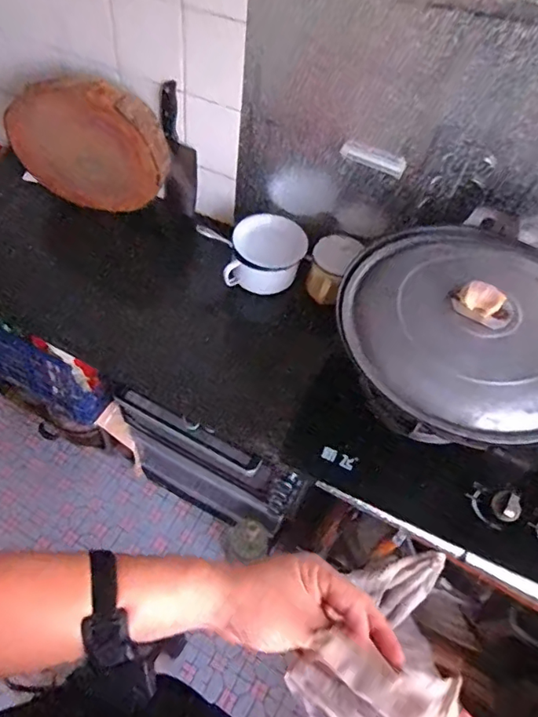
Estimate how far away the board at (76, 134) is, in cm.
106.6
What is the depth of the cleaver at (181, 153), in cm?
104.2
